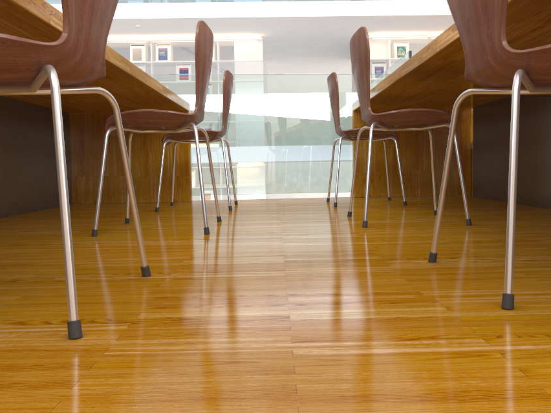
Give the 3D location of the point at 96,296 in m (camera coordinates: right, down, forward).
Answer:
(-0.31, 0.15, 0.99)

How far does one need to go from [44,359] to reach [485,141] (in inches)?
122

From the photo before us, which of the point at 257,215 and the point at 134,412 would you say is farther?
the point at 257,215

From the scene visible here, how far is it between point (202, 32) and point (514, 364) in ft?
5.01

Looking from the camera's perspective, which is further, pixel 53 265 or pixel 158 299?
pixel 53 265

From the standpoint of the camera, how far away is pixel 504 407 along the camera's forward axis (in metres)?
0.51

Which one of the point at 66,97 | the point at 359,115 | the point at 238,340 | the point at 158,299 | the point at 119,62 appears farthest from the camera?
the point at 359,115

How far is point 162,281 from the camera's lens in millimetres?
1105

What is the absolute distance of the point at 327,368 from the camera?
617 mm

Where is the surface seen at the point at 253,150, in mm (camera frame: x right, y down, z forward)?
(-143, -358, 3683)

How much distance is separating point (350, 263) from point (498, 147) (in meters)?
2.19

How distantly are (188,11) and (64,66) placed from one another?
7.77 meters

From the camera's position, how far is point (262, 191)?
12.2ft

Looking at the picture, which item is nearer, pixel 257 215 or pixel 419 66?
pixel 419 66

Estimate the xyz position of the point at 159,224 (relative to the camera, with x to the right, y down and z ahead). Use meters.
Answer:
(-0.44, 0.07, 2.19)

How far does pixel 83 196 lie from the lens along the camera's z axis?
11.6 ft

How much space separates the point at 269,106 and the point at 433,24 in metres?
6.04

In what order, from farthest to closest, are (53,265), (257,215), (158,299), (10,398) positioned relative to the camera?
(257,215)
(53,265)
(158,299)
(10,398)

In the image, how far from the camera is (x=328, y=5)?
8145 millimetres

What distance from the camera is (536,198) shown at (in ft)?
8.82

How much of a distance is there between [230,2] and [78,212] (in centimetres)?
603

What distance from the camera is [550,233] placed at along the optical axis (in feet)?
5.58

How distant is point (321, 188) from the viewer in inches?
147
